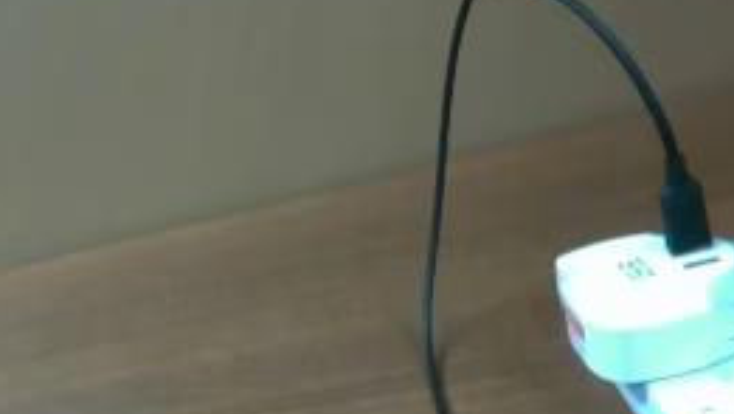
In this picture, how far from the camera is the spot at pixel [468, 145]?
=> Approximately 25 in.
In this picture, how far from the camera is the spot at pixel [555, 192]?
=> Approximately 22 in.
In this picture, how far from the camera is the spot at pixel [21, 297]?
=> Approximately 23 in.
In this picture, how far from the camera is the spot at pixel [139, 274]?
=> Approximately 23 in.
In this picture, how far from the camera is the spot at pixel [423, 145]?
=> Approximately 25 in.
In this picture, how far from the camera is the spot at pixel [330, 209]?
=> Approximately 24 in.
